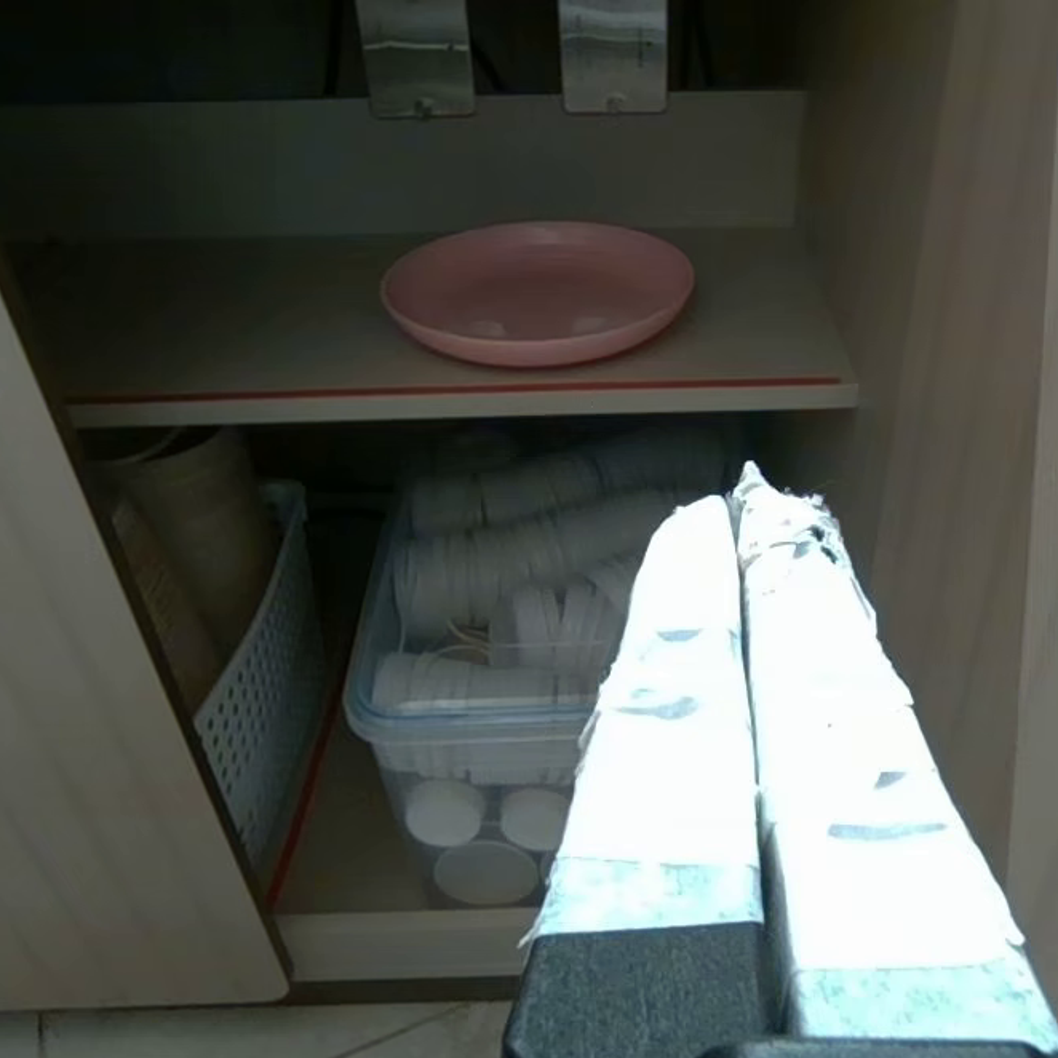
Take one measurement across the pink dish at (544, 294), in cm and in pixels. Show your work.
Actual span ~ 19.5 cm
Opposite edges: (381, 294), (689, 294)
Apparent span = 689 - 381 = 308 px
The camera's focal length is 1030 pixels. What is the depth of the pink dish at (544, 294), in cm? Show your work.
Distance from the camera = focal length * actual span / apparent span = 1030 * 19.5 / 308 = 65.2 cm
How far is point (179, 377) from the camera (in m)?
0.62
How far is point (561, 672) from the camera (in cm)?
73.7
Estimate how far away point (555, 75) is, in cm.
75.2
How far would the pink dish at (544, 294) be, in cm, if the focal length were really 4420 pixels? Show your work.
Distance from the camera = focal length * actual span / apparent span = 4420 * 19.5 / 308 = 279.8 cm
